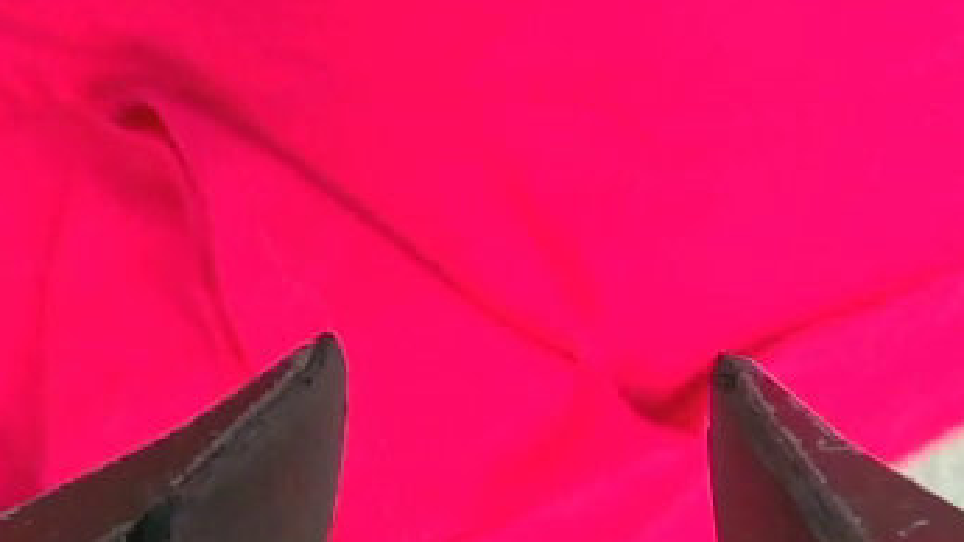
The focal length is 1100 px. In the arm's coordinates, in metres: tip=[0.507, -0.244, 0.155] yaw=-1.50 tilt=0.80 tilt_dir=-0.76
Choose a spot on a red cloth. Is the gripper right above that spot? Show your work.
Red cloth: at (862, 104)
Where the gripper would land: (200, 152)
Error right in the image ≈ 0.228 m
Error up in the image ≈ -0.023 m (as if seen from straight overhead; perspective puts the point's pixel above the landing spot)
Image right, in the arm's axes = (cos(yaw), sin(yaw)) = (cos(-1.50), sin(-1.50)) = (0.071, -0.997)
Image up, in the arm's axes = (-sin(yaw), cos(yaw)) = (0.997, 0.071)
Move = error right * image right + error up * image up = 0.228 * (0.071, -0.997) + (-0.023) * (0.997, 0.071) = (-0.007, -0.229) m
New position = tip + move = (0.507, -0.244) + (-0.007, -0.229) = (0.500, -0.473) m
Distance to move = sqrt((-0.007)^2 + (-0.229)^2) = 0.229 m
Lined up (within 0.02 m)? 0.229 >= 0.02, so no
